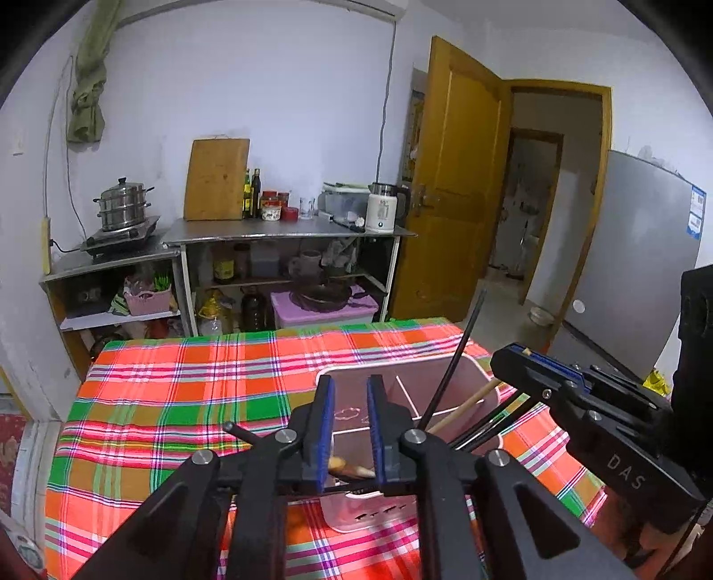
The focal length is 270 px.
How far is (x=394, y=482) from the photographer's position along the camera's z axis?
6.4 centimetres

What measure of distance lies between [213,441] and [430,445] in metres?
0.288

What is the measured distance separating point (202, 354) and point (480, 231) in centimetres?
188.0

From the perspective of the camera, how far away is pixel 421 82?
52.46 inches

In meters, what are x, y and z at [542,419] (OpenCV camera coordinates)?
(0.304, 0.171, 0.338)

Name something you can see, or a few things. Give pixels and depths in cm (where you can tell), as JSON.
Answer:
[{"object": "plaid tablecloth", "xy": [187, 402], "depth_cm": 31.3}, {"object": "wooden chopstick", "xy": [350, 469]}, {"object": "pink utensil bin", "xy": [421, 381], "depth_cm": 24.4}]

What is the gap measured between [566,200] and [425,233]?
1894 mm

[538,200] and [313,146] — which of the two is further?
[538,200]

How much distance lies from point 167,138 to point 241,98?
0.440m

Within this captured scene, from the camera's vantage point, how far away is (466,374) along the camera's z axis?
0.242 m

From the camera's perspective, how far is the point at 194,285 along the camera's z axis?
4.021 feet

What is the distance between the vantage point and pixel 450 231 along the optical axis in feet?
5.249

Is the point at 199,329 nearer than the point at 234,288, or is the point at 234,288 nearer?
the point at 199,329

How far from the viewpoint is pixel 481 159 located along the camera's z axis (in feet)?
4.729

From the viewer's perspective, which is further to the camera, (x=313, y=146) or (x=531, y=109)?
(x=531, y=109)

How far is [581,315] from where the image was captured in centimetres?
82.6

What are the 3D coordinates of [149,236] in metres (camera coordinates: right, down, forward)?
(-0.955, -0.355, 0.981)

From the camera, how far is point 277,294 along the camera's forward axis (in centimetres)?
145.6
